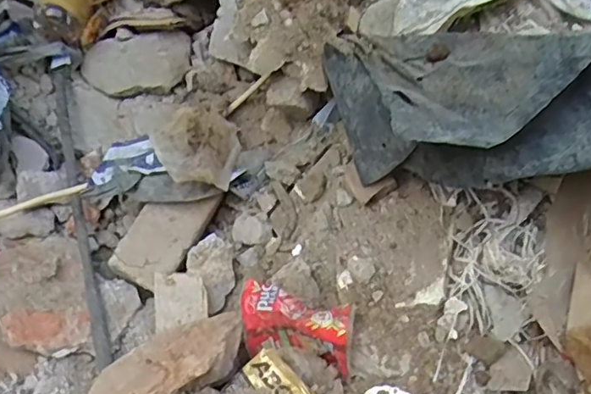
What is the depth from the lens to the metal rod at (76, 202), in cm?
61.5
